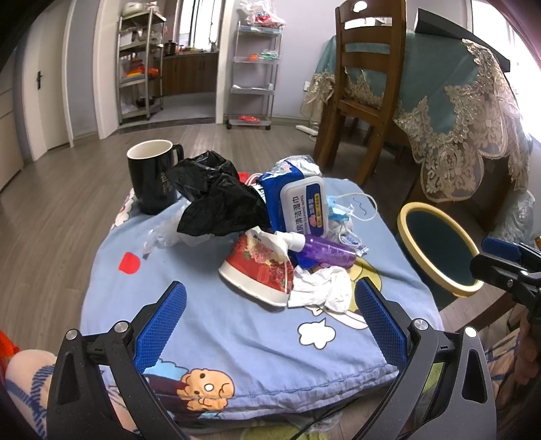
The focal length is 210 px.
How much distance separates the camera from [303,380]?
162mm

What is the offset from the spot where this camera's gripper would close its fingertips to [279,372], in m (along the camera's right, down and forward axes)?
(0.009, 0.113, 0.039)

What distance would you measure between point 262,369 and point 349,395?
10.6cm

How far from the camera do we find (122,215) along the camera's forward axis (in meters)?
0.305

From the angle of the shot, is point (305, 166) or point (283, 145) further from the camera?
point (283, 145)

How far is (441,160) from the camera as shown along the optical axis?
1.216 ft

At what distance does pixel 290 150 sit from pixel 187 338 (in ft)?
3.956

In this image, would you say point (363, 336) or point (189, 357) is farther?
point (363, 336)

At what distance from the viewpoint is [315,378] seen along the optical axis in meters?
0.164

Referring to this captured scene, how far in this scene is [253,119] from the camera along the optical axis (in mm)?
1461

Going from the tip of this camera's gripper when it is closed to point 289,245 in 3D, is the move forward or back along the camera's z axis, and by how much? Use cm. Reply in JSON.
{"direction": "forward", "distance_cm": 11.7}

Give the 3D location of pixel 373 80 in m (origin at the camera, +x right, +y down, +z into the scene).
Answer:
(0.363, -0.506, 0.540)

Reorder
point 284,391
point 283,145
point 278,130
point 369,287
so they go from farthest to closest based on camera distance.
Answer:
point 278,130
point 283,145
point 284,391
point 369,287

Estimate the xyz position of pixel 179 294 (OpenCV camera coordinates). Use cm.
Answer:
(-4.9, 3.8, 9.9)

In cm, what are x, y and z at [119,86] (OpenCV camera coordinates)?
(-151.6, -136.9, 132.0)

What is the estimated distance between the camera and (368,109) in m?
0.624

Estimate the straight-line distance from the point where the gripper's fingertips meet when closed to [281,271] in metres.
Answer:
0.104

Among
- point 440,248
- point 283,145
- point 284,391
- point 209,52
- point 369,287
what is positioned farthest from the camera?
point 209,52

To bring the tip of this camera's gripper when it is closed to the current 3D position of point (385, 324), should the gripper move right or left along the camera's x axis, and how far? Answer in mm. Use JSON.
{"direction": "right", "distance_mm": 49}

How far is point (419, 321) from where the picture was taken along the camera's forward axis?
0.061 meters

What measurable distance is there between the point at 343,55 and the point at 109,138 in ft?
6.090

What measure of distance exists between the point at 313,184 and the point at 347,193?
0.222 m

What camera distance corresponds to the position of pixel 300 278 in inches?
10.20

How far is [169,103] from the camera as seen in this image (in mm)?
2266

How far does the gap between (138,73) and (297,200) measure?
2.259 metres

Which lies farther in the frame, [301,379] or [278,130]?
[278,130]

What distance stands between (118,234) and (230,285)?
0.675ft
